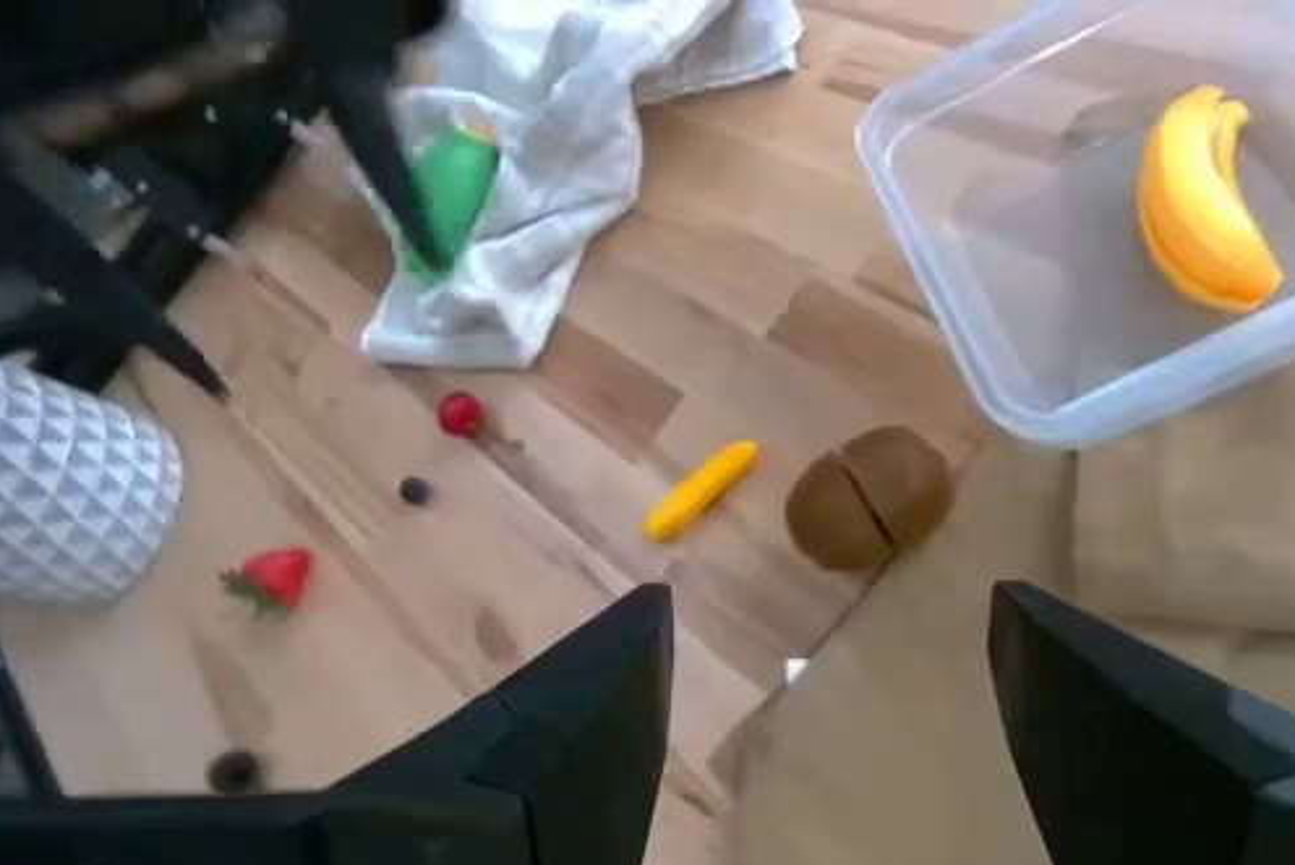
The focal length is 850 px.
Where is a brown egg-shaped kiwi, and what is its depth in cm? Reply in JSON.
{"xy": [831, 521], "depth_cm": 32.3}
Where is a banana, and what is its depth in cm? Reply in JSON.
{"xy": [1207, 249], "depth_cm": 31.5}
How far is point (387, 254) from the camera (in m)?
0.557
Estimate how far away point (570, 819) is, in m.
0.066
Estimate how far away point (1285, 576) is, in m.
0.297
